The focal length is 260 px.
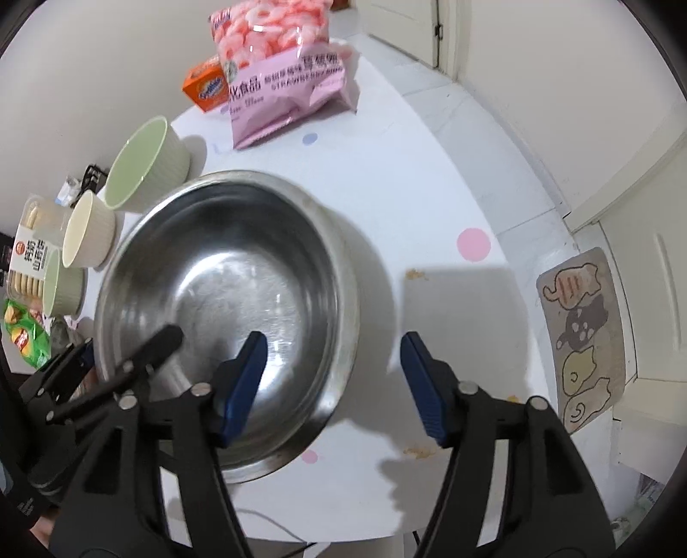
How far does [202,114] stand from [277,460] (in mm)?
382

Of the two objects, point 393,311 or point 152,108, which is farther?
point 152,108

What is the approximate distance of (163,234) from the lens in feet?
0.579

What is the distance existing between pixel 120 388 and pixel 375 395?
152 mm

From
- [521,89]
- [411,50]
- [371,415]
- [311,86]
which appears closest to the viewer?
[371,415]

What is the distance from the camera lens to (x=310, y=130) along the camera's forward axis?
221mm

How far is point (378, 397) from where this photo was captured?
160 mm

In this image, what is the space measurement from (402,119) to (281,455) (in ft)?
0.843

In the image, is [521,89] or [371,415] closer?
[371,415]

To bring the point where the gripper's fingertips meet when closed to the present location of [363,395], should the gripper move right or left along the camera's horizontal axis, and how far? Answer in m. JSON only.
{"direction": "right", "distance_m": 0.020}

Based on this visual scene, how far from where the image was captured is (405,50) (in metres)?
1.089

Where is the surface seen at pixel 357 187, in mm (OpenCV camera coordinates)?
(20, -64, 196)

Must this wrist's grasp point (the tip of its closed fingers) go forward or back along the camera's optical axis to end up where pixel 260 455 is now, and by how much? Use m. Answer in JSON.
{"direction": "back", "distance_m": 0.026}

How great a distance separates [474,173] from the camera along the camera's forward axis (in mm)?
882

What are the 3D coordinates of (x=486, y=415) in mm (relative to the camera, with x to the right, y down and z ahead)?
(45, 42, 58)

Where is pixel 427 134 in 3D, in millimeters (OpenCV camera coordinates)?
(80, -114, 191)

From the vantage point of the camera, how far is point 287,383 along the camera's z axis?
165mm

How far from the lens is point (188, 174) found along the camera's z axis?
0.835 feet

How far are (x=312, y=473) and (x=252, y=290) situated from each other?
151 mm

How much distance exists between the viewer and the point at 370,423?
0.514 feet

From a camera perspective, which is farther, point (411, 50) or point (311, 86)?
point (411, 50)

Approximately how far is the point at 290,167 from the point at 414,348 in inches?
7.25

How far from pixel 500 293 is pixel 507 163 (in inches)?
40.65

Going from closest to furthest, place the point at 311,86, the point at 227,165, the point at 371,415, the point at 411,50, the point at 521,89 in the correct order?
the point at 371,415, the point at 311,86, the point at 227,165, the point at 521,89, the point at 411,50

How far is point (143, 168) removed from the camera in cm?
25.9

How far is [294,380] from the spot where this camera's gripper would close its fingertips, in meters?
0.056

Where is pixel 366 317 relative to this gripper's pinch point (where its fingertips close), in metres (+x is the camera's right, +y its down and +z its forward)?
(0.022, -0.005, 0.045)
